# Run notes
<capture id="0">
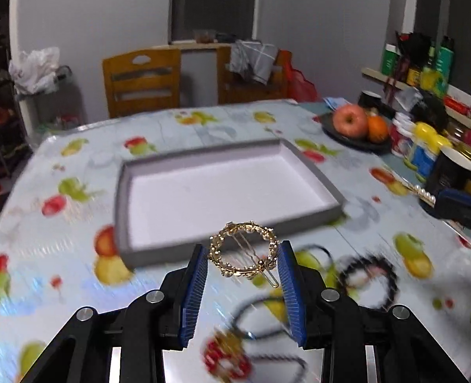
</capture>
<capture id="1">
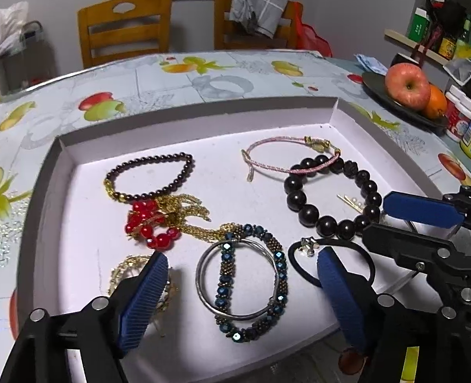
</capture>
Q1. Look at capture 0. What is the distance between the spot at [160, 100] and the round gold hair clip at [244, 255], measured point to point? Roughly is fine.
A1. about 112 centimetres

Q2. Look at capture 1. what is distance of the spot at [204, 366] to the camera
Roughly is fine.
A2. about 10 centimetres

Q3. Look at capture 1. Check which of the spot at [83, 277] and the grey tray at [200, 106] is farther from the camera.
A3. the grey tray at [200, 106]

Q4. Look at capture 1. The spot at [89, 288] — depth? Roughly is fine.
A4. about 12 centimetres

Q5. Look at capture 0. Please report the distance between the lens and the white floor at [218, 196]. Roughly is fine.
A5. about 36 centimetres

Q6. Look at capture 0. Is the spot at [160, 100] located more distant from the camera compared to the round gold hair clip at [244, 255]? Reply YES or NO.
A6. YES

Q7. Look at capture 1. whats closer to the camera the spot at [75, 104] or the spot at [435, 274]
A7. the spot at [435, 274]

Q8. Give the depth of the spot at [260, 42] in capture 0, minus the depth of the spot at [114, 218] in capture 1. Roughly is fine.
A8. 109 centimetres

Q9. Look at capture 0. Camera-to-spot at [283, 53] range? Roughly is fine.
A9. about 116 centimetres

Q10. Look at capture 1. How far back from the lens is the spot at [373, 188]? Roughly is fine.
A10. about 18 centimetres

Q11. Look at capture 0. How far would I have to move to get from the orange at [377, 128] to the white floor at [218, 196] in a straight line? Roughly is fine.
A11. about 43 centimetres

